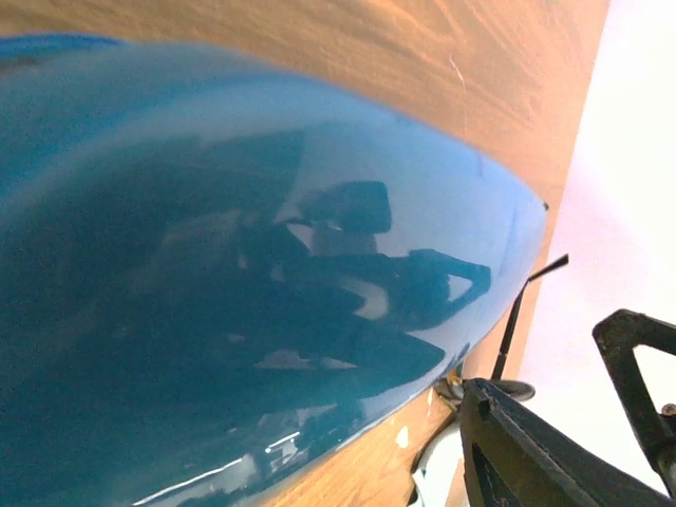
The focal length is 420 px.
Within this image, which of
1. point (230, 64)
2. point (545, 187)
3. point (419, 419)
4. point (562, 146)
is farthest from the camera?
point (562, 146)

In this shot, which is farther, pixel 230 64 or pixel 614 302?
pixel 614 302

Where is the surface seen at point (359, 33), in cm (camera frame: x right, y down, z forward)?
(0.6, -6.1, 11.1)

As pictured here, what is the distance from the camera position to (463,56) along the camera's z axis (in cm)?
17.0

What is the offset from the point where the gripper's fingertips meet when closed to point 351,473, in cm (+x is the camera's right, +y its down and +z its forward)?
(0.6, 5.9, 8.3)

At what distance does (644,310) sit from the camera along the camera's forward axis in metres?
0.54

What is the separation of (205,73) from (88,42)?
20mm

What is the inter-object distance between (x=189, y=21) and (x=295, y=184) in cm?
3.6

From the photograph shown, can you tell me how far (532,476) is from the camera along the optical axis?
2.49 inches

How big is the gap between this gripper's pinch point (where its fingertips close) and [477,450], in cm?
3.1

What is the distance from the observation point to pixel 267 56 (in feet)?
0.29

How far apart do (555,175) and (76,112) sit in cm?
46.6

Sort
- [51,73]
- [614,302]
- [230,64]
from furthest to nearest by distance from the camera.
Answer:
1. [614,302]
2. [230,64]
3. [51,73]

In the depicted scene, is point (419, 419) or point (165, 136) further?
point (419, 419)

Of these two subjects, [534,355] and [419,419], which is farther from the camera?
[534,355]

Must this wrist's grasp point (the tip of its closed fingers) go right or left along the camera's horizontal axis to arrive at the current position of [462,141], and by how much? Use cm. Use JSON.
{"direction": "right", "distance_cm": 5.6}

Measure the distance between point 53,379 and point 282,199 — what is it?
0.05 m

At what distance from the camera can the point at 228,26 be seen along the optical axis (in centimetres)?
7.8

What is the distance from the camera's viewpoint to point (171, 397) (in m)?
0.07

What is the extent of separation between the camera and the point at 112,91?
2.50 inches

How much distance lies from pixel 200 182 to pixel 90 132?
0.02m

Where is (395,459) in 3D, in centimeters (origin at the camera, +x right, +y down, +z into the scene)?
(3.2, 10.9, 22.2)

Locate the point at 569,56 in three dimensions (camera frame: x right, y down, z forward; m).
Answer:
(0.200, -0.173, 0.352)

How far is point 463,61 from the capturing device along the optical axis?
0.561ft

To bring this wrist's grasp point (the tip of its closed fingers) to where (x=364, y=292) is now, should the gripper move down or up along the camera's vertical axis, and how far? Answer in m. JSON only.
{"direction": "up", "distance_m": 0.025}

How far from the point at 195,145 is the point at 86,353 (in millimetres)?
39

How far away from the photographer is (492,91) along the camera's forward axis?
0.21 metres
